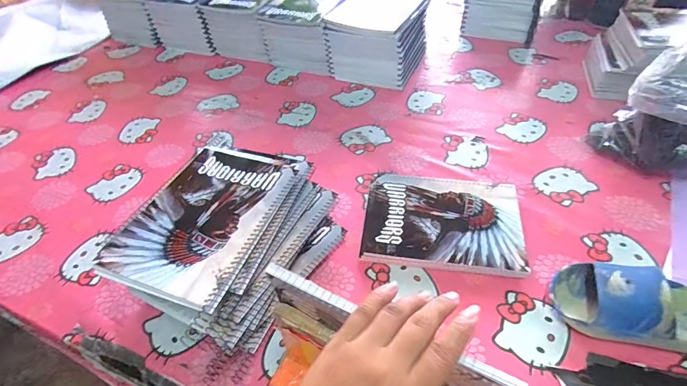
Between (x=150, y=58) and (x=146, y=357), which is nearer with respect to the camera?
(x=146, y=357)

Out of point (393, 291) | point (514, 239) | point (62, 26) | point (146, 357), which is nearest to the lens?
point (393, 291)

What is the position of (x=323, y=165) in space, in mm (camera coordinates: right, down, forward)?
(-32, -46, 606)

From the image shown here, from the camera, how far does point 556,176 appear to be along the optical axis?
56.1 centimetres

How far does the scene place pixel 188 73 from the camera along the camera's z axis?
0.847 m

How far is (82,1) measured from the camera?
1.047m

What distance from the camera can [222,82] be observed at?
0.812 meters

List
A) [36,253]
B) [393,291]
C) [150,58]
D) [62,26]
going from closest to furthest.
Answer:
[393,291] < [36,253] < [150,58] < [62,26]

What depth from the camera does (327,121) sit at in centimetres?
69.4

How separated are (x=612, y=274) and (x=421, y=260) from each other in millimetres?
203

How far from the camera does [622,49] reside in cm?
68.2

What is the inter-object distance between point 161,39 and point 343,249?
0.784 metres

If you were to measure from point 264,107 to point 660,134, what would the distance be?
2.125 feet

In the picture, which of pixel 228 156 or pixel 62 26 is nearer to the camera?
pixel 228 156

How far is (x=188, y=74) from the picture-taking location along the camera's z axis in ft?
2.775

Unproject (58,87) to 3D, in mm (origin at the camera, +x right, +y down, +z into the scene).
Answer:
(-664, -247, 856)

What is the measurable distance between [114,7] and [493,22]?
918 millimetres

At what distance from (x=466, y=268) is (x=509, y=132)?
309mm

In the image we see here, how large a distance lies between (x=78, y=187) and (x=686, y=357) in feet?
2.753

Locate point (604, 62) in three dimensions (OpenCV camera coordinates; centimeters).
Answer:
(48.1, -24.1, 67.6)

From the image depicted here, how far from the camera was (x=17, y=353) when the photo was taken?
1331 mm

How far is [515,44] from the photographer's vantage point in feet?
2.831

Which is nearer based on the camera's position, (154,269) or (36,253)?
(154,269)
